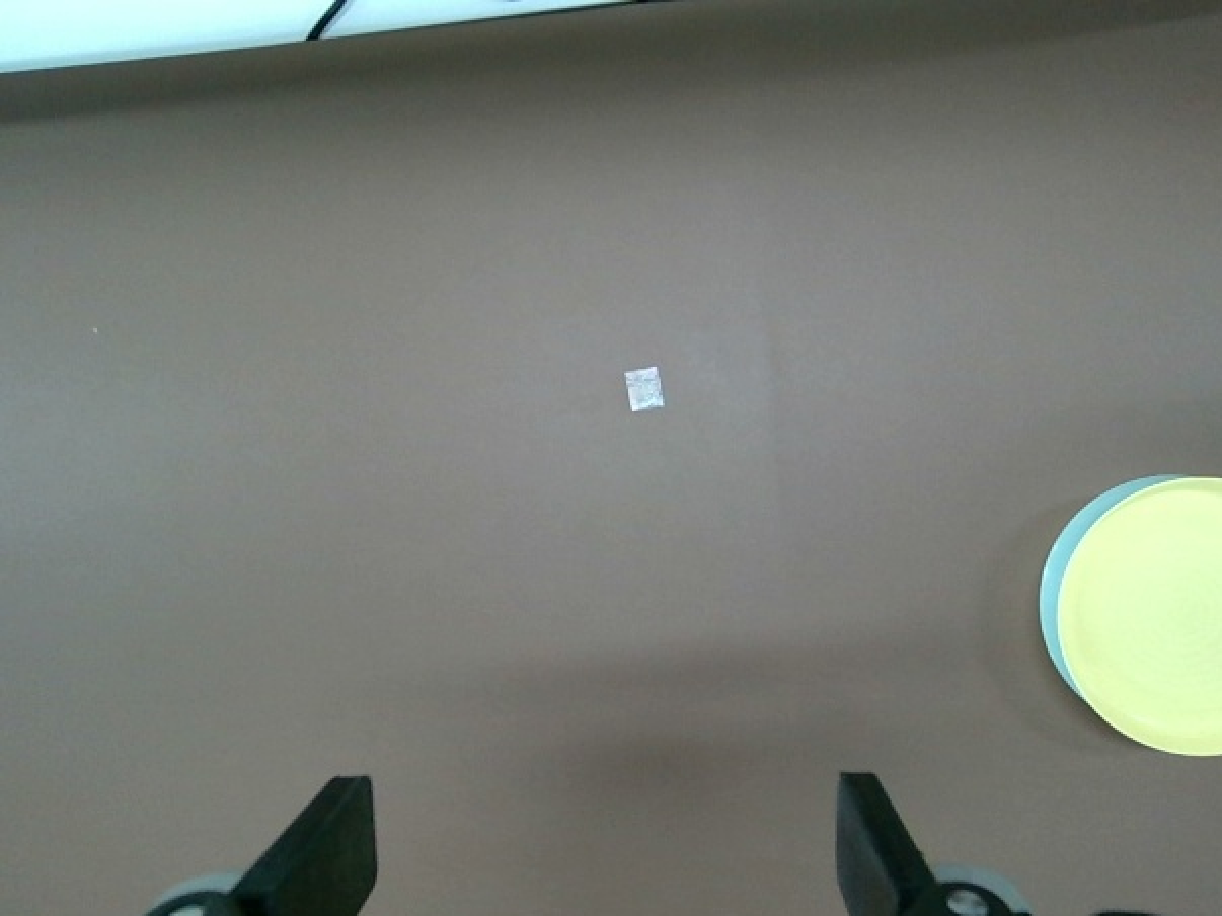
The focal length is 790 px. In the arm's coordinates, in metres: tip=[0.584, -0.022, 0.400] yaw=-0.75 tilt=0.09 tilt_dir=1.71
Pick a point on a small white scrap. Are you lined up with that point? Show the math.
Small white scrap: at (641, 392)
Going straight down, the gripper lands at: (681, 564)
Offset right in the picture ≈ -0.027 m
Offset up in the picture ≈ 0.124 m
Picture right, in the arm's axes = (cos(yaw), sin(yaw)) = (cos(-0.75), sin(-0.75)) = (0.732, -0.682)
Picture up, in the arm's axes = (-sin(yaw), cos(yaw)) = (0.682, 0.732)
Move = offset right × picture right + offset up × picture up = -0.027 × (0.732, -0.682) + 0.124 × (0.682, 0.732) = (0.065, 0.109) m
Target = tip + move = (0.584, -0.022) + (0.065, 0.109) = (0.649, 0.087) m
Length of the move = √(0.065² + 0.109²) = 0.127 m
Lined up (within 0.02 m)? 0.127 ≥ 0.02, so no
